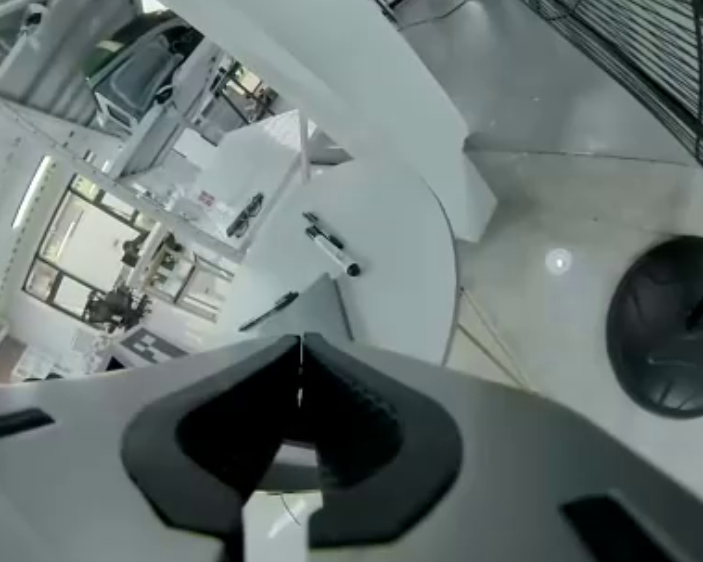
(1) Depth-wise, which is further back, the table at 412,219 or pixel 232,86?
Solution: Pixel 232,86.
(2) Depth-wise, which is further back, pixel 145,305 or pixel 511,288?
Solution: Pixel 145,305.
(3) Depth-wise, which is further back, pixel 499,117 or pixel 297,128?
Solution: Pixel 297,128.
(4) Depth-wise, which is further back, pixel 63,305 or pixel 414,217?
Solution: Pixel 63,305.
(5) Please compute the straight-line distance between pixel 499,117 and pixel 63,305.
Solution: ~6073 millimeters.
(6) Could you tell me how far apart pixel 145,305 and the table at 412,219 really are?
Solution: ~4966 millimeters.
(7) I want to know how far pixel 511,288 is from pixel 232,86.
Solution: ~3643 millimeters.
